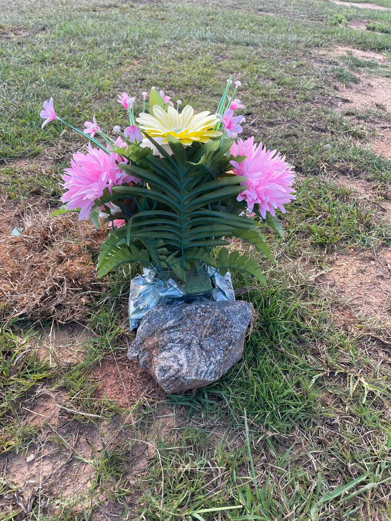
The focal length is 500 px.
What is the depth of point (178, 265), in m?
0.80
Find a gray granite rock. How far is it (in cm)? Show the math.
Pixel: (191, 342)
Edges: (131, 359), (251, 318)
Apparent size = sqrt((251 - 131)^2 + (359 - 318)^2) = 127 px
Physical size: about 20.3 cm
Depth = focal length * physical size / apparent size = 500 * 20.3 / 127 = 79.9 cm
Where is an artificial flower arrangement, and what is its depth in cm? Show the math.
Pixel: (177, 189)
Edges: (67, 168), (284, 210)
Apparent size = sqrt((284 - 67)^2 + (210 - 168)^2) = 221 px
Physical size: about 32.0 cm
Depth = focal length * physical size / apparent size = 500 * 32.0 / 221 = 72.4 cm
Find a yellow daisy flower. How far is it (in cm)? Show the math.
Pixel: (179, 124)
Edges: (136, 120), (220, 132)
Apparent size = sqrt((220 - 136)^2 + (132 - 120)^2) = 85 px
Physical size: about 11.8 cm
Depth = focal length * physical size / apparent size = 500 * 11.8 / 85 = 69.4 cm
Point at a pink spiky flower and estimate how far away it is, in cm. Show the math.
Pixel: (263, 177)
Edges: (241, 139), (284, 212)
Apparent size = sqrt((284 - 241)^2 + (212 - 139)^2) = 85 px
Physical size: about 12.2 cm
Depth = focal length * physical size / apparent size = 500 * 12.2 / 85 = 71.8 cm
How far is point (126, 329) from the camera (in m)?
0.90
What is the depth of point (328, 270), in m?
1.07
